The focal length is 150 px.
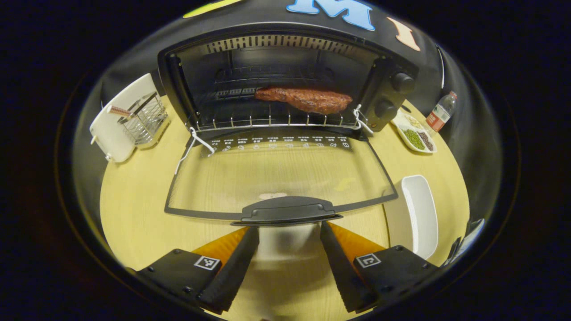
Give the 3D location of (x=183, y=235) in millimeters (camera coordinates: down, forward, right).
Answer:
(113, 137, -143)

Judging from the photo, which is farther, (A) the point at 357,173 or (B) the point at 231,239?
(A) the point at 357,173

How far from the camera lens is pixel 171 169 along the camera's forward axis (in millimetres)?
189

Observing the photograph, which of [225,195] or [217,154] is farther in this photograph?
[217,154]

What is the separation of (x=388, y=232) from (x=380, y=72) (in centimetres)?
25.8

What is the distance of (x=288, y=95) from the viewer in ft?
0.502

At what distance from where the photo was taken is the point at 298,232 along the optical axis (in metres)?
0.150

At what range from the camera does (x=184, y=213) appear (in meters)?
0.138

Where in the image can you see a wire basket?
(142, 118)

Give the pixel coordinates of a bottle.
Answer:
(440, 113)

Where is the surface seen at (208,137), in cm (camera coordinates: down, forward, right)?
(-5.0, 20.4, -12.5)

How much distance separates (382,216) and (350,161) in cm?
11.4

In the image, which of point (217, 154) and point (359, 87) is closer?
point (359, 87)

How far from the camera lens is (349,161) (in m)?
0.211

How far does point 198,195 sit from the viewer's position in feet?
0.550

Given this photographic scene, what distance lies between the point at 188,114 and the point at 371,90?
276 mm

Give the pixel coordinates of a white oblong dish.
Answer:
[419, 214]

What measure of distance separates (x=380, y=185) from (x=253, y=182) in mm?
192

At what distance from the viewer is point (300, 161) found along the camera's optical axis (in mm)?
208

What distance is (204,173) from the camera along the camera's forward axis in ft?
0.621

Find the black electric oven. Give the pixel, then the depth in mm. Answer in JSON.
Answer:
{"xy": [383, 75], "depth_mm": 120}

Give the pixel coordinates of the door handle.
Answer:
(286, 211)
